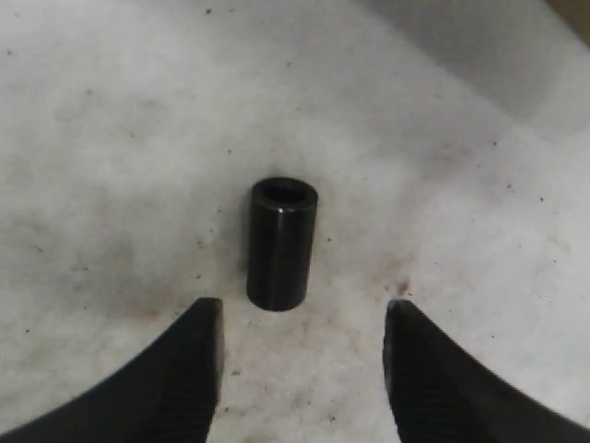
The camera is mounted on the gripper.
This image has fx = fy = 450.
To fit around the black sleeve, the fingers should spread 18 mm.
A ruler laid along the black sleeve would read about 39 mm.
Measured from the camera, the black sleeve is 119 mm away.
